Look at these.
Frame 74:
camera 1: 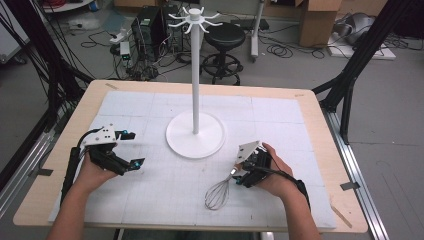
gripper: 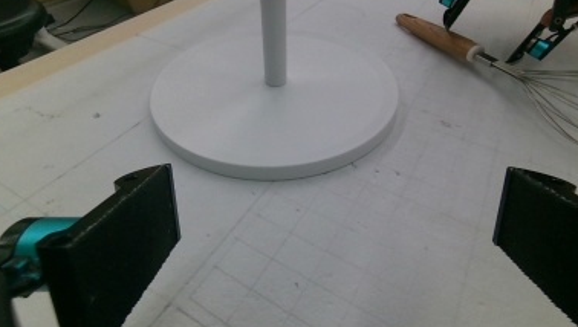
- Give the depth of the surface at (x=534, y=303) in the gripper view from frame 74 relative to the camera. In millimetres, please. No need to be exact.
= 162
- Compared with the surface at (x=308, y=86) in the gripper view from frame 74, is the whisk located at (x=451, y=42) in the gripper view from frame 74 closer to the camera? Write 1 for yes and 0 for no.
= 0
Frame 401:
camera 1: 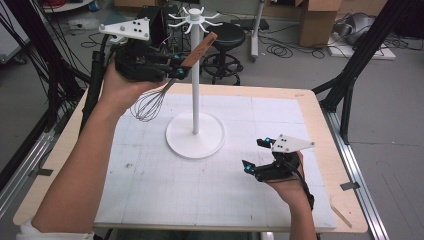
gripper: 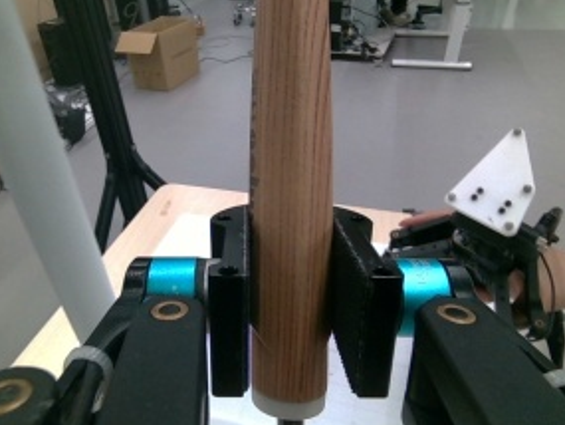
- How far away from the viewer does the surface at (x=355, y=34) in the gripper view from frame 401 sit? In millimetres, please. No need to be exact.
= 3189
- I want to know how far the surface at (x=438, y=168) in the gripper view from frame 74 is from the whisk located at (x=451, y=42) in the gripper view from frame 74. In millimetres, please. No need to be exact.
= 173
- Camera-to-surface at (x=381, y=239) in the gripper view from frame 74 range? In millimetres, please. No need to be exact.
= 189
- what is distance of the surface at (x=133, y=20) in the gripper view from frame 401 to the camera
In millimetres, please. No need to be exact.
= 3038
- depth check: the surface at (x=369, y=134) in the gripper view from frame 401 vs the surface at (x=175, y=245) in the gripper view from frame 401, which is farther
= surface at (x=369, y=134) in the gripper view from frame 401
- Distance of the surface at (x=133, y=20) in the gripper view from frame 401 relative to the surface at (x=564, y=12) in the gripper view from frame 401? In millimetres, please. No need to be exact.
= 3249
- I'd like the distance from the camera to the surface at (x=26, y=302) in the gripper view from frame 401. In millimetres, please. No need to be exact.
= 1319
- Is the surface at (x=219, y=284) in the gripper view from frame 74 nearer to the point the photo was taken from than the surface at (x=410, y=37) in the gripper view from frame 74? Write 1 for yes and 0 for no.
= 1
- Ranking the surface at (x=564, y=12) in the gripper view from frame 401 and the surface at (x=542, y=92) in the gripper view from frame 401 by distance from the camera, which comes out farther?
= surface at (x=564, y=12) in the gripper view from frame 401
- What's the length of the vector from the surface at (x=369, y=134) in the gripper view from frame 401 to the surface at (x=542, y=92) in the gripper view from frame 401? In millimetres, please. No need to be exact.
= 1123
